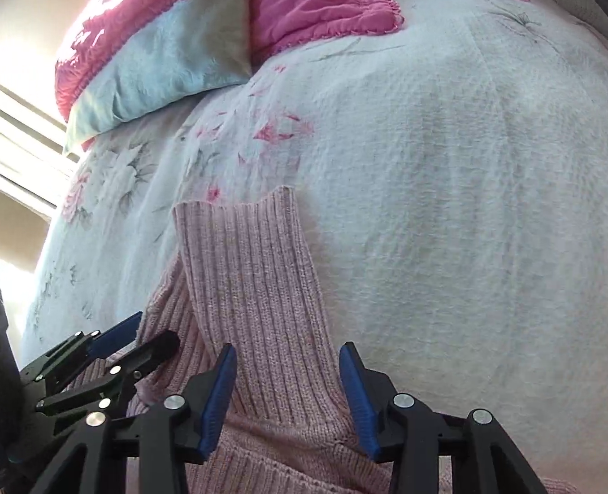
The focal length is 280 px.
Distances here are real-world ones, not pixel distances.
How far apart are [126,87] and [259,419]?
452 millimetres

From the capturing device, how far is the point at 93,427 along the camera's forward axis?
0.052 meters

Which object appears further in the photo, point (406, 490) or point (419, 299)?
point (419, 299)

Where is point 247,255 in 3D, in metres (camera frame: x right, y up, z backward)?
(-0.032, -0.005, -0.154)

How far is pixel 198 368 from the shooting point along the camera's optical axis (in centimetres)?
15.0

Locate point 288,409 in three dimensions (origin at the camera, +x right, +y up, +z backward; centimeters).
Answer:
(-0.7, -8.1, -12.1)

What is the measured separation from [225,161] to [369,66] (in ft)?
0.449

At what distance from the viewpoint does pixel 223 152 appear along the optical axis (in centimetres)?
21.9

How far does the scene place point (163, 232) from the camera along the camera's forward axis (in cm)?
23.7

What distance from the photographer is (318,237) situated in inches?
6.12

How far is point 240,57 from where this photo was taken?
0.257 metres

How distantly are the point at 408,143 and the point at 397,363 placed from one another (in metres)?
0.117

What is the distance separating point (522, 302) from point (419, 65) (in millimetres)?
161

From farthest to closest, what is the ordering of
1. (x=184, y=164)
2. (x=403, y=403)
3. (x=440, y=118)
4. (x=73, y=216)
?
(x=73, y=216) > (x=184, y=164) > (x=440, y=118) > (x=403, y=403)

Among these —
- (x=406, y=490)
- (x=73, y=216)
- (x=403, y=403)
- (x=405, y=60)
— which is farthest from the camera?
(x=73, y=216)

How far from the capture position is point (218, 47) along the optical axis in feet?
0.834

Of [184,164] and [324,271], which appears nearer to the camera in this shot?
[324,271]

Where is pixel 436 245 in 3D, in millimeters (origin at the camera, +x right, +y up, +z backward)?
(65, 2, -125)

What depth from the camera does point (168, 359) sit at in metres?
0.151

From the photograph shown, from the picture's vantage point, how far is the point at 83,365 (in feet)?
0.464

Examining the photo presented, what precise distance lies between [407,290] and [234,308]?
0.091 meters

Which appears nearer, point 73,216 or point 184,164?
point 184,164
